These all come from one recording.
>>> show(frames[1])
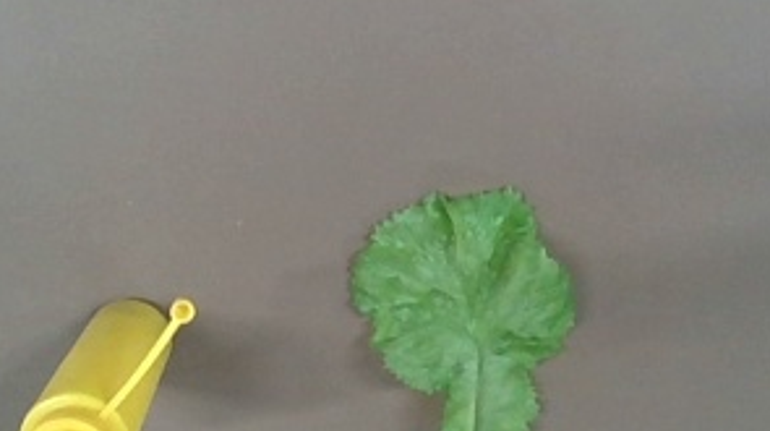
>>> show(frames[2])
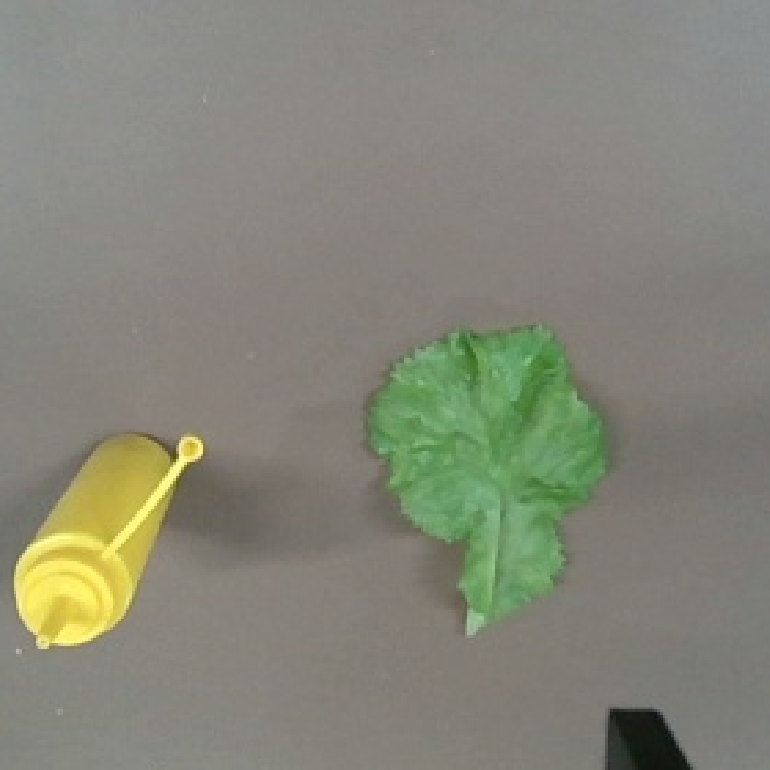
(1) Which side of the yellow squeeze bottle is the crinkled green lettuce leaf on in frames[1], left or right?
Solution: right
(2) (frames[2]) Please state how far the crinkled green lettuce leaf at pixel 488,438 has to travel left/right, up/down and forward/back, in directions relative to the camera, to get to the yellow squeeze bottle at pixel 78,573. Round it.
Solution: left 18 cm, then down 4 cm, then back 14 cm
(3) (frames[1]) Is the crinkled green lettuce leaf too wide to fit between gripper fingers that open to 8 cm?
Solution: yes
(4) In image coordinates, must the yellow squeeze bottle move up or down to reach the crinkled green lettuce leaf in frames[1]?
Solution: up
